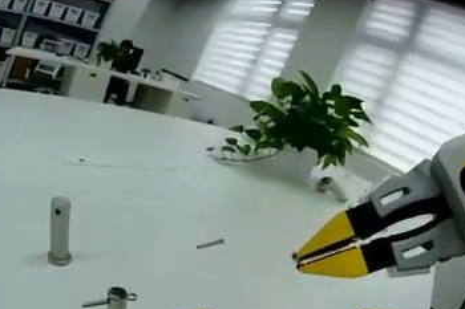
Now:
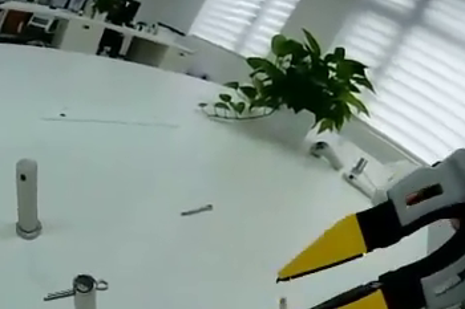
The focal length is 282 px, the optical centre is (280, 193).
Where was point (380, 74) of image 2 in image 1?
[380, 104]
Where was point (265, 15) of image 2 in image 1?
[264, 56]
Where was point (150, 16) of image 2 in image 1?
[154, 63]
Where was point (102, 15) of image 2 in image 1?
[108, 63]
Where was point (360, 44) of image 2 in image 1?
[358, 76]
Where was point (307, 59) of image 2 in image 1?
[306, 98]
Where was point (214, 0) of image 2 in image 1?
[214, 45]
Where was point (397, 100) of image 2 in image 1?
[397, 127]
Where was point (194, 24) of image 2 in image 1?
[197, 69]
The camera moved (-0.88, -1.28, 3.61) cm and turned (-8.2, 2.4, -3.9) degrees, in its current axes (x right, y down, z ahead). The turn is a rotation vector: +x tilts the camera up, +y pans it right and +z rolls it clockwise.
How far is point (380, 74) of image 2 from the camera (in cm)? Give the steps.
Match in image 1: (380, 104)
Lens distortion: too large to triangulate
Depth by eye ~ 230.6 cm
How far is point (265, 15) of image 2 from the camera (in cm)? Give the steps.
Match in image 1: (264, 56)
Lens distortion: too large to triangulate
Depth by eye ~ 295.4 cm
